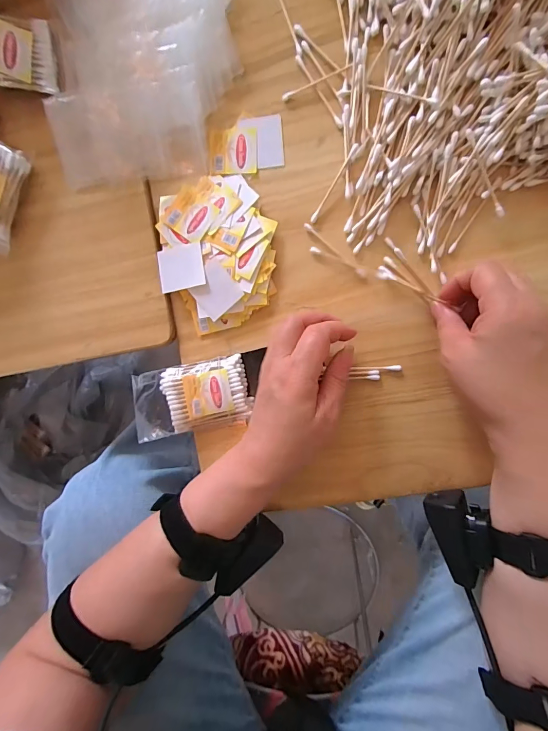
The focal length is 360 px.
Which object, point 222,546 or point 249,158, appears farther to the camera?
point 249,158

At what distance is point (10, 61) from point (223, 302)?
0.264m

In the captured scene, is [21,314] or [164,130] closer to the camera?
[164,130]

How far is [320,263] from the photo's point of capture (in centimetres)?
32.6

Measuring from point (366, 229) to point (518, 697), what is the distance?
37.7cm

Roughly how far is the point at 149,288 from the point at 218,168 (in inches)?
4.91

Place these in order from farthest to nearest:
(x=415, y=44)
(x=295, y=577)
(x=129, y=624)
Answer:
(x=295, y=577) → (x=415, y=44) → (x=129, y=624)

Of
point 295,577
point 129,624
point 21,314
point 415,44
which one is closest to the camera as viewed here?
point 129,624

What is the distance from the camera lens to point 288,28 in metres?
0.320

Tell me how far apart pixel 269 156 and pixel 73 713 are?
17.72 inches

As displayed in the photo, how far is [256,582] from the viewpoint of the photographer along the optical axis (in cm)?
93.7

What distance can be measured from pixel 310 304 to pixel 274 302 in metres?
0.033

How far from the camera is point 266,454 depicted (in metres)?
0.268

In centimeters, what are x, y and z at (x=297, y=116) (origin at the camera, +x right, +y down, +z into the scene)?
(2.1, -21.6, 32.5)

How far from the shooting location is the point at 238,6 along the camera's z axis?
12.82 inches

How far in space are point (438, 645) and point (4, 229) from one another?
56.3cm

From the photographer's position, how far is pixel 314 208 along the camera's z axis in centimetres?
32.6

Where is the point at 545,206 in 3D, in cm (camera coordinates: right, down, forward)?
(22.4, -13.1, 29.8)

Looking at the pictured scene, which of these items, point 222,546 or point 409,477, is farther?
point 409,477

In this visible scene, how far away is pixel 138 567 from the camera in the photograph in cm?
27.1

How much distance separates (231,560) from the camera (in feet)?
0.983

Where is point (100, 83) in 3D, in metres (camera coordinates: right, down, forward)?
(-0.147, -0.240, 0.325)

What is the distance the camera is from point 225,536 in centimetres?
27.5
